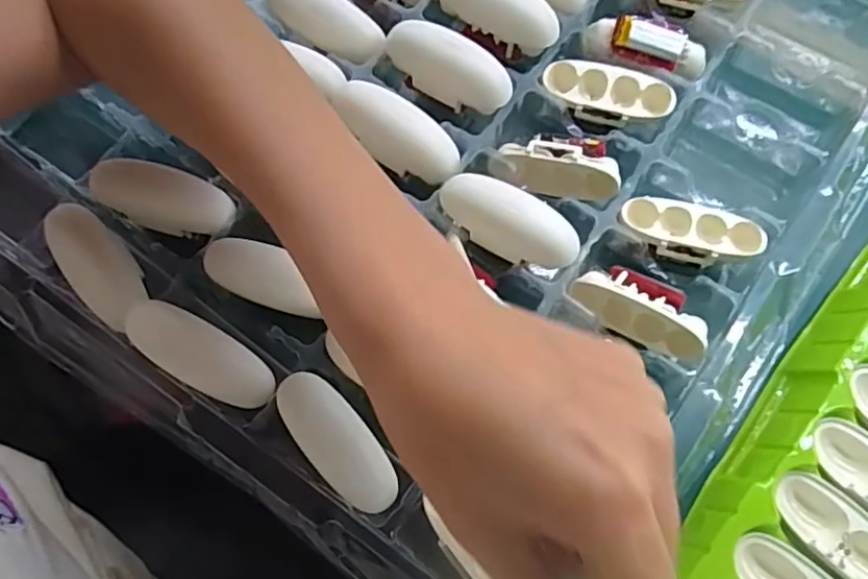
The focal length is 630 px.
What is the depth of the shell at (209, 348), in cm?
27.4
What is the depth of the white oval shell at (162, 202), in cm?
29.7
